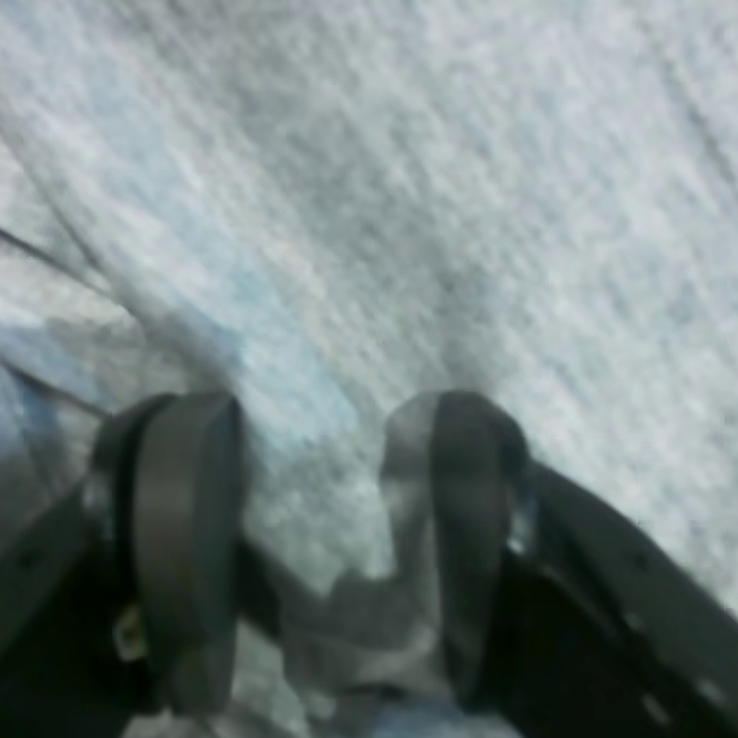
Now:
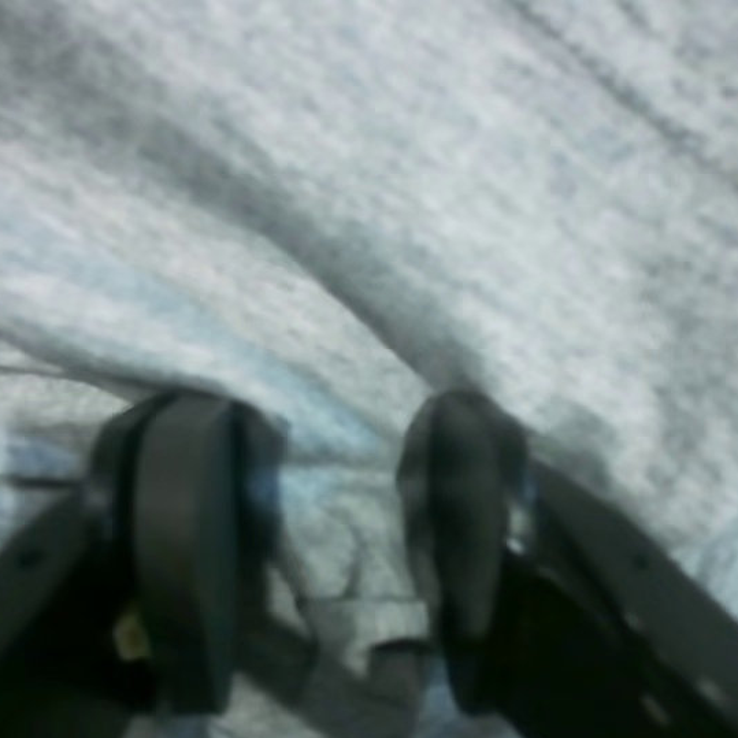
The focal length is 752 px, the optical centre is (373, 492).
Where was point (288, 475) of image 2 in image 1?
hidden
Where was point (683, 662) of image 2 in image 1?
on the gripper
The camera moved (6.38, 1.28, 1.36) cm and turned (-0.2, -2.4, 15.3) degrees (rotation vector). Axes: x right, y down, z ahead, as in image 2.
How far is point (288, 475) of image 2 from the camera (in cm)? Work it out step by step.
Same point in image 1: hidden, so can't triangulate
Depth ≈ 10.5 cm
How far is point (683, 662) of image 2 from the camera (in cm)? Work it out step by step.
Same point in image 1: it moves with the camera, so can't triangulate
Depth ≈ 6.3 cm
